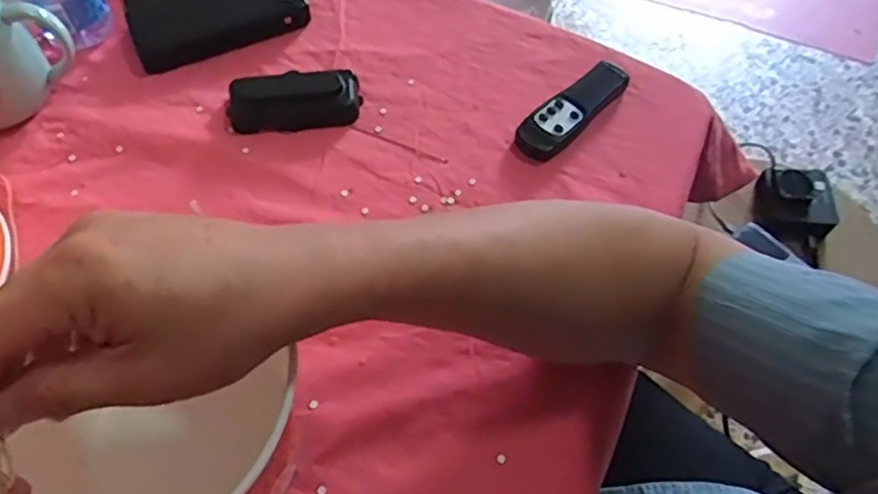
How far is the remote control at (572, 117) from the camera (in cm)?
57.2
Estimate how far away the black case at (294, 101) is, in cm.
58.2
